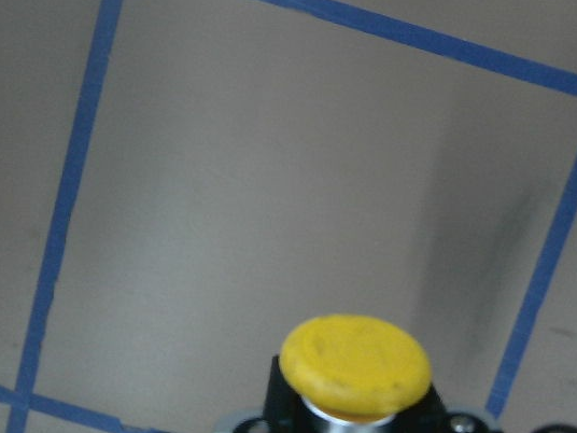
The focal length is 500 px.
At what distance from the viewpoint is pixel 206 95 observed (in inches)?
9.64

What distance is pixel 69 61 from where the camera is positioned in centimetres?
24.6

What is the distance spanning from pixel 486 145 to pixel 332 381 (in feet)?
0.55

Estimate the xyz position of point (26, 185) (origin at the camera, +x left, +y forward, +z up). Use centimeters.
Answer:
(13.3, 25.8, 1.6)

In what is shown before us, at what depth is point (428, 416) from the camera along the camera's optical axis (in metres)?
0.12

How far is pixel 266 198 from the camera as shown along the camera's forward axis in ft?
0.82

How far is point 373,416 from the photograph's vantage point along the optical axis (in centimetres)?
11.7

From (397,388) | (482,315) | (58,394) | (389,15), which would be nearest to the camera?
(397,388)

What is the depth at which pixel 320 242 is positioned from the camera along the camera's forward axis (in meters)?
0.25

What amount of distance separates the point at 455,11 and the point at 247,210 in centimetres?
13.9

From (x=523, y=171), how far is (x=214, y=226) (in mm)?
156

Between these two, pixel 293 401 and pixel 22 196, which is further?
pixel 22 196

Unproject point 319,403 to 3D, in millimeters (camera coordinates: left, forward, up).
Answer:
(-7, 116, -43)

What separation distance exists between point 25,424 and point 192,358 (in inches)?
4.00

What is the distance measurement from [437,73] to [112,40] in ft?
0.52

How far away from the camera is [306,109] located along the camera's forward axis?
0.797 ft

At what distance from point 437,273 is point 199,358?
0.13 metres

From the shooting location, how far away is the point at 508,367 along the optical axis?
25.8 centimetres

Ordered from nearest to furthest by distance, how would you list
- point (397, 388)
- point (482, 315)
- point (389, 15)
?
point (397, 388)
point (389, 15)
point (482, 315)

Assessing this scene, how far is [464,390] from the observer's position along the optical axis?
26.2 cm

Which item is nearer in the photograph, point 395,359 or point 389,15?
point 395,359

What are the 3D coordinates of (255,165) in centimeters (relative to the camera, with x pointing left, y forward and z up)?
(1.6, 24.9, 2.5)

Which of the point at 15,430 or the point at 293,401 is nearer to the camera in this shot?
the point at 293,401
